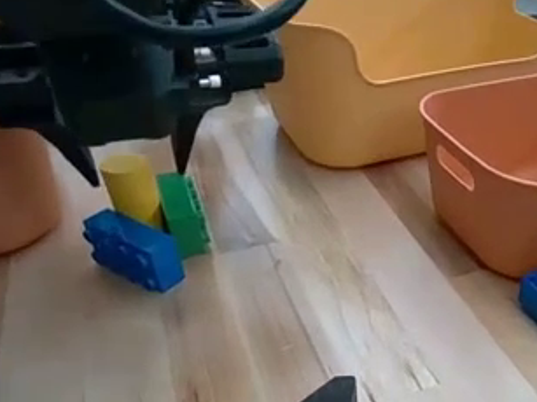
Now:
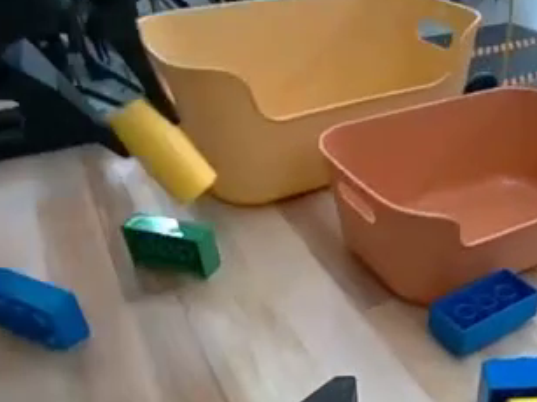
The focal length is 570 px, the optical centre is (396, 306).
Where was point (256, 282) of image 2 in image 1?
[344, 243]
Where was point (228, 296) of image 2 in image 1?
[317, 254]
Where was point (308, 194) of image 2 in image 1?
[396, 162]
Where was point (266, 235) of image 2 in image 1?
[354, 198]
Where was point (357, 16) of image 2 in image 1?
out of view
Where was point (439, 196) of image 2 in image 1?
[529, 172]
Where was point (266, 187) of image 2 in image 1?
[358, 151]
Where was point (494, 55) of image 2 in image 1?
out of view
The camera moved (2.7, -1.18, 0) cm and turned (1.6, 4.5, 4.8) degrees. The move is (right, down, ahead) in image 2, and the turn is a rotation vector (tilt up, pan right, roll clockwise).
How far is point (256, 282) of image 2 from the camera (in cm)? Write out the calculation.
In image 1: (344, 243)
Lens distortion: small
Without the rotation = (344, 243) rotated by (-1.6, -4.5, -4.8) degrees = (294, 265)
Parallax in x = 294 - 256 = 38 px
Pixels from centre = 294 - 396 = -102 px
Depth = (focal length · move right - pixels from centre · move ahead) / parallax = (570 · 2.7 - (-102) · 0) / 38 = (1539 - 0) / 38 = 1539 / 38 = 40.5 cm
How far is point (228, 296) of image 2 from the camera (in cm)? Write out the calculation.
In image 1: (317, 254)
Lens distortion: small
Without the rotation = (317, 254) rotated by (-1.6, -4.5, -4.8) degrees = (268, 278)
Parallax in x = 268 - 228 = 40 px
Pixels from centre = 268 - 396 = -128 px
Depth = (focal length · move right - pixels from centre · move ahead) / parallax = (570 · 2.7 - (-128) · 0) / 40 = (1539 - 0) / 40 = 1539 / 40 = 38.5 cm
